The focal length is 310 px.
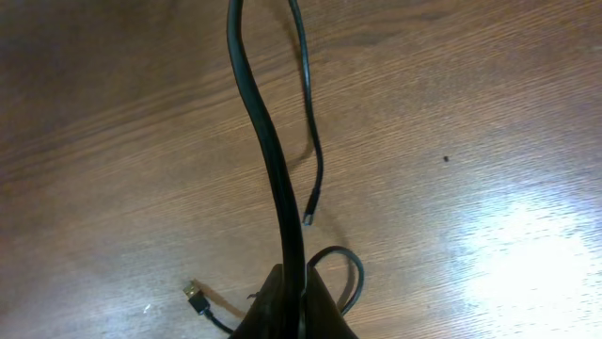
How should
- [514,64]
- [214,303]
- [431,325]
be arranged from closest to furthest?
[514,64] < [431,325] < [214,303]

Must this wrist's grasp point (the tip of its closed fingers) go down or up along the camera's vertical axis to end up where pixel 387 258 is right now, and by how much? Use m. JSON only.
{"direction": "down", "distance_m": 0.048}

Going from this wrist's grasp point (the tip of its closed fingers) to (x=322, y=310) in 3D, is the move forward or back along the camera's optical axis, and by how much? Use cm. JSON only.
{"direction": "back", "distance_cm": 3.0}

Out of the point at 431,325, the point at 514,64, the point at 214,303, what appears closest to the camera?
the point at 514,64

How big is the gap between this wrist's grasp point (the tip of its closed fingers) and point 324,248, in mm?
202

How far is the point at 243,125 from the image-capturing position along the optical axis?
28.8cm

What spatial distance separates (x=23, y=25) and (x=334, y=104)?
0.333 m

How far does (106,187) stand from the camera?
324 mm

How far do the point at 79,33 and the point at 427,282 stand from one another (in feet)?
1.370

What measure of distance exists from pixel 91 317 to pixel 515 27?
516mm

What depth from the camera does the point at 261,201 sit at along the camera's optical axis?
296 millimetres

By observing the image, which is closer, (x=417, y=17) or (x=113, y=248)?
(x=417, y=17)

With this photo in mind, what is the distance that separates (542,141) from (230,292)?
316mm

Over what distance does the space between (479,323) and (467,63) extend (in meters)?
0.231

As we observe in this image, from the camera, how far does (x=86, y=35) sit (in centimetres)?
30.4

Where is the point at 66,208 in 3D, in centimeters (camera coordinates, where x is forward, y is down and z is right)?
(33.7, 4.4, -25.9)

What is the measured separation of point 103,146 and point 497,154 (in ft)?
1.234

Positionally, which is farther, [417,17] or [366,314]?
[366,314]

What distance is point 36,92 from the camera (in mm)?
323

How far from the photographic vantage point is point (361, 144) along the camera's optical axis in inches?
10.70

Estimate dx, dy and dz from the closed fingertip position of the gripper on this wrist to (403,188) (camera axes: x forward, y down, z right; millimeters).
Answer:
(176, -17, 94)

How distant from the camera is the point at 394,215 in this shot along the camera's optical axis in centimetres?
27.6

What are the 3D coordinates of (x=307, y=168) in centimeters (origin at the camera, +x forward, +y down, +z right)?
(28.3, -0.1, 0.8)

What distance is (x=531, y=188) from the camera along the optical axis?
25.3 cm

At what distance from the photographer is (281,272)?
3.32 inches

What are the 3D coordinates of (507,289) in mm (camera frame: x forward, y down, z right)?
(268, 107, 186)

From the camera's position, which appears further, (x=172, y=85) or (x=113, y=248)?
(x=113, y=248)
